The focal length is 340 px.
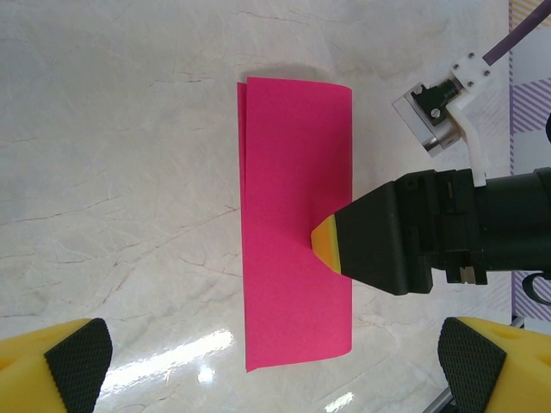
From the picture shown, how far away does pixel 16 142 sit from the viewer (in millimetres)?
143

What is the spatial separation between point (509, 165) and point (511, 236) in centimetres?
49.3

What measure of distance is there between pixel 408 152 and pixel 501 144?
30.5cm

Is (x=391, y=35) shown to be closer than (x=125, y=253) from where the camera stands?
No

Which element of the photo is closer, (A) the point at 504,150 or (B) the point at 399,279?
(B) the point at 399,279

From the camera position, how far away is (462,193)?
0.570 ft

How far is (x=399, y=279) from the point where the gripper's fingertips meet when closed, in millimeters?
106

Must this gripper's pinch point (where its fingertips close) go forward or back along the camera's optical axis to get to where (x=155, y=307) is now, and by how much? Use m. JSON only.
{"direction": "forward", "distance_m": 0.090}

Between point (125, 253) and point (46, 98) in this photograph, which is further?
point (125, 253)

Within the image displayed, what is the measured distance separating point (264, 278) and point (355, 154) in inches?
5.44

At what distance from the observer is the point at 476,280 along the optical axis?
174mm

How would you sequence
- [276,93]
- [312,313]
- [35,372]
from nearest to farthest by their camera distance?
[35,372]
[276,93]
[312,313]

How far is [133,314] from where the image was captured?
17.6 cm

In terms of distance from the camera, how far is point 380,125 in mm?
321

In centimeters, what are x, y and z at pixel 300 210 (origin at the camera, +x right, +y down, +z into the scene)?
(2.2, 0.2, 24.9)

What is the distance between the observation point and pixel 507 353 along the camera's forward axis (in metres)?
0.068

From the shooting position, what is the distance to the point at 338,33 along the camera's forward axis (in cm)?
27.8

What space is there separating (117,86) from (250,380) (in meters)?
0.196

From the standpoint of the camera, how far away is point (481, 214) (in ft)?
0.609

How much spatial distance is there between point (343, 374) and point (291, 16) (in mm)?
290

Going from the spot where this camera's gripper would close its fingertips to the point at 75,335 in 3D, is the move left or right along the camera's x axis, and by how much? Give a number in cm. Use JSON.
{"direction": "left", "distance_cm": 4.7}

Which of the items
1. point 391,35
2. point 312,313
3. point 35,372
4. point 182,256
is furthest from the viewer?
point 391,35

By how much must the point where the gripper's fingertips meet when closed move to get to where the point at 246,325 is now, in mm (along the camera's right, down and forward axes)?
(-17, 43, 130)

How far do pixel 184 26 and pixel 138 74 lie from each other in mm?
43

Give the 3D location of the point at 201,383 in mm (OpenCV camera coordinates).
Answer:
(-42, 105, 201)

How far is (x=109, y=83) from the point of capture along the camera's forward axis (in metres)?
0.166

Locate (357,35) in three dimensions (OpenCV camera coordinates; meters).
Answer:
(0.077, -0.151, 0.295)
